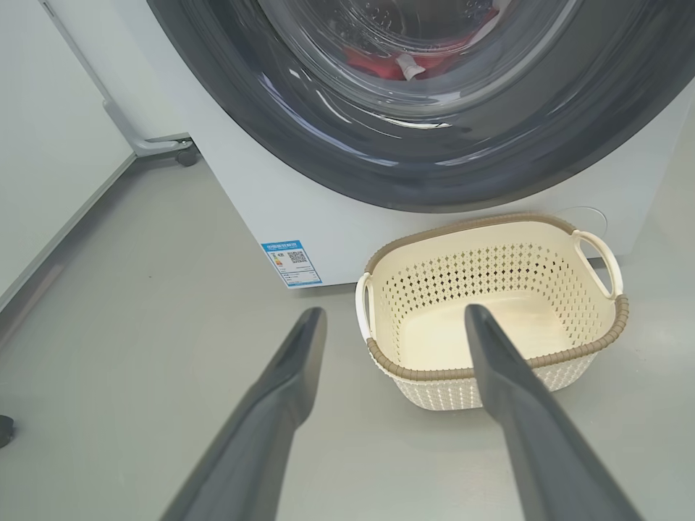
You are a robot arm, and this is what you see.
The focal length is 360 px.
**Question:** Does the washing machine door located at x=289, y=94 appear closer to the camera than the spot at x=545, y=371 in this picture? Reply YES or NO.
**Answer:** NO

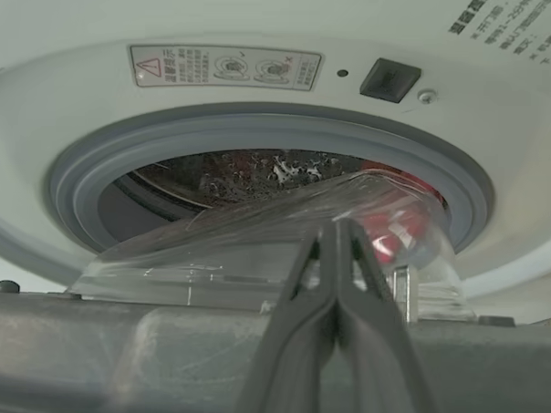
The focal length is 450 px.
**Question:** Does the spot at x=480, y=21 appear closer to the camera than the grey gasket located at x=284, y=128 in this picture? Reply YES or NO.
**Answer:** YES

